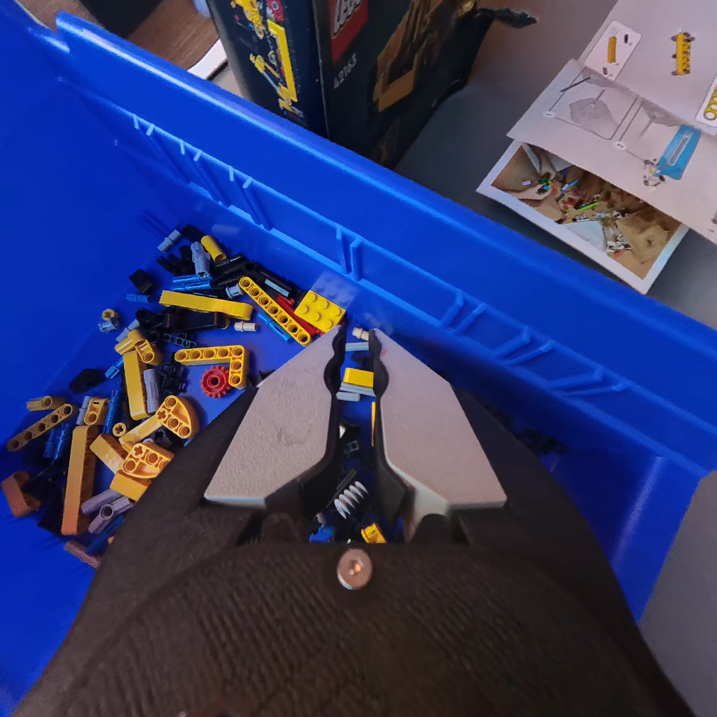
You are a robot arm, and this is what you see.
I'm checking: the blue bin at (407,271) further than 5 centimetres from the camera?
yep
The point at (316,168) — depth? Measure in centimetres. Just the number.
8.4
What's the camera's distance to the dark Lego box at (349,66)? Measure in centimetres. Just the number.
10.0
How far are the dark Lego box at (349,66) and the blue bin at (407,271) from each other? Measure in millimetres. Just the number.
70
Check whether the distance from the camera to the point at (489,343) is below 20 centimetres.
yep
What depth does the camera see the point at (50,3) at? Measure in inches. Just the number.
4.5
